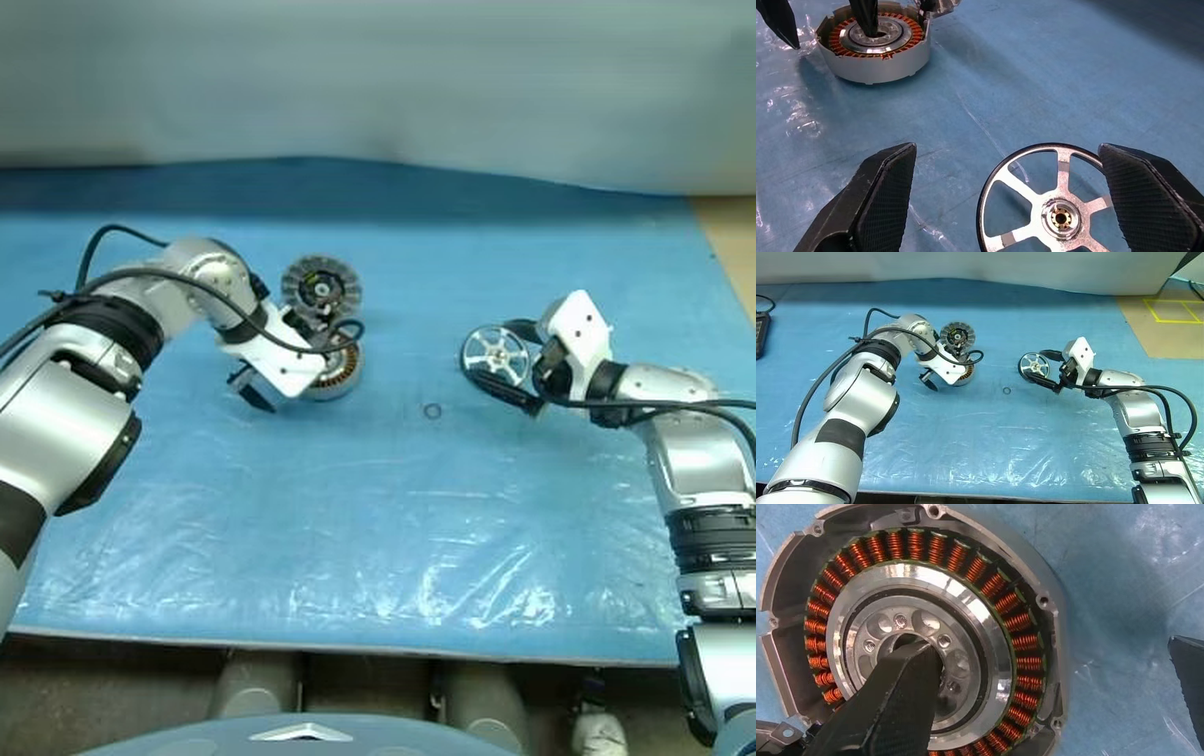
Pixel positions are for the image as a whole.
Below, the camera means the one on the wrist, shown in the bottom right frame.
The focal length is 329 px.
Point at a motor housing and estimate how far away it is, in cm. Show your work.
Location: (973, 653)
Edge pixels: (786, 541), (1058, 737)
Apparent size = √((1058 - 786)² + (737 - 541)²) = 335 px
Physical size ≈ 9.6 cm
Distance = focal length × physical size / apparent size = 329 × 9.6 / 335 = 9.4 cm
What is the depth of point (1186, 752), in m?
0.122
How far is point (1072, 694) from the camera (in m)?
0.122
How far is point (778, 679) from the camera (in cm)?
10.3
